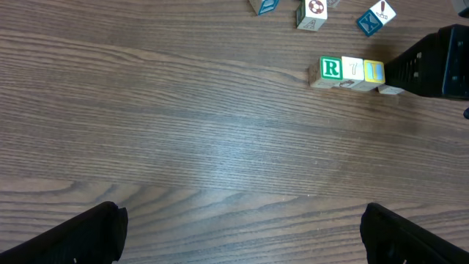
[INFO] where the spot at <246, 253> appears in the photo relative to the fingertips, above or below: below
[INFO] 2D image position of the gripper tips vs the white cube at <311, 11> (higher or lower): lower
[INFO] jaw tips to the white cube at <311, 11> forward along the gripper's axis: 27 cm
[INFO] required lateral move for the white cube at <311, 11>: right
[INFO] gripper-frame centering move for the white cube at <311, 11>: 10 cm to the right; 8 cm up
